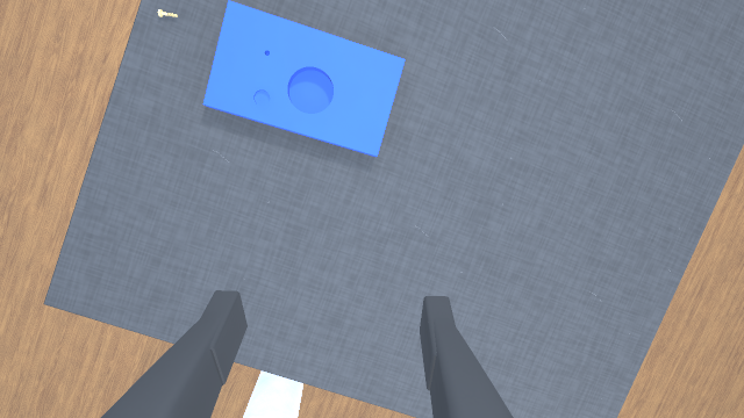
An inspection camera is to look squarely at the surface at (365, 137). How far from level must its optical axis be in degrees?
90°

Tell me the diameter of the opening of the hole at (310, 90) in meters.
0.05 m

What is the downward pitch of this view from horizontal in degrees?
82°

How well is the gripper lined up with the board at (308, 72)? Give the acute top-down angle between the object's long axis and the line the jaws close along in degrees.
15°

